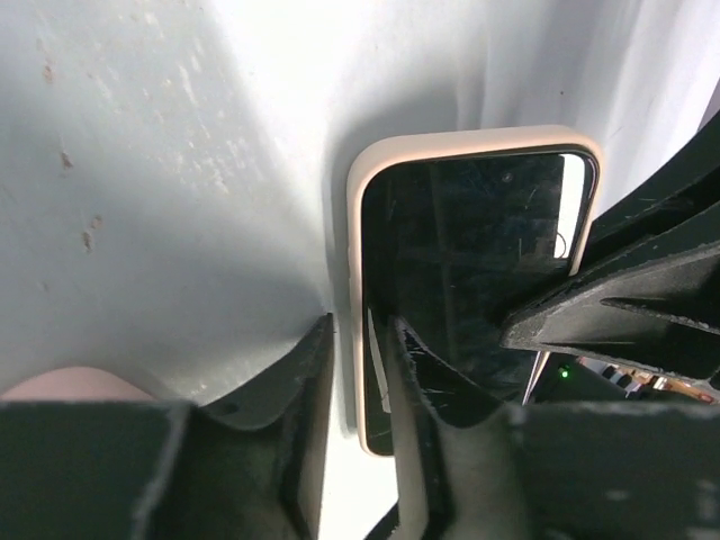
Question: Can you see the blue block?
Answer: No

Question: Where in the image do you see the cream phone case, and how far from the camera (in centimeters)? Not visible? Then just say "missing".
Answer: column 358, row 225, 12.5 centimetres

